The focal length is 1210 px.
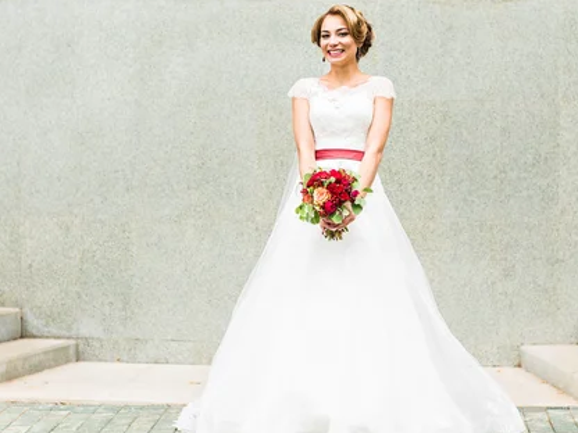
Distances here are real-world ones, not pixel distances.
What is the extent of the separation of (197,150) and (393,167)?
1.49 meters

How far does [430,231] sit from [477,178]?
53 centimetres

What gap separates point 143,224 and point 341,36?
3.12 meters

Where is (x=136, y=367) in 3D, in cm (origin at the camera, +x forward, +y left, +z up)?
(902, 114, -113)

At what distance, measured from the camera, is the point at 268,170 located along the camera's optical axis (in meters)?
9.11

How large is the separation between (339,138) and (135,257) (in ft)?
9.90

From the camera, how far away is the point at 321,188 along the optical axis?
6226mm

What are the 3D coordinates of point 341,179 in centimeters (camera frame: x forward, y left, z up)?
(622, -27, 19)

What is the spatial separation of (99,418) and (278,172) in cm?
279

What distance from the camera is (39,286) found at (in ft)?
30.5

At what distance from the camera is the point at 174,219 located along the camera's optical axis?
9.18 m

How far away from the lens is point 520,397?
24.9ft

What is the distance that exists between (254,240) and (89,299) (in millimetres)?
1353

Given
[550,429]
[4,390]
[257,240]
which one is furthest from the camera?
[257,240]

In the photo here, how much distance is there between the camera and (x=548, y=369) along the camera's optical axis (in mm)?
8197

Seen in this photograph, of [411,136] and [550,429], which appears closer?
[550,429]

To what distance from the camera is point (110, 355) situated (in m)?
9.25

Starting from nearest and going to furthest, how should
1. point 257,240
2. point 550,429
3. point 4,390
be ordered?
point 550,429 → point 4,390 → point 257,240

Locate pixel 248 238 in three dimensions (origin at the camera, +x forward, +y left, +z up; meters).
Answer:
(9.14, 0.31, -0.16)

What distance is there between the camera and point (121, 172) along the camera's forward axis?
9215 millimetres

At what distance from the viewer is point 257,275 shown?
6760 mm

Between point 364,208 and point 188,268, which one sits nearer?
point 364,208
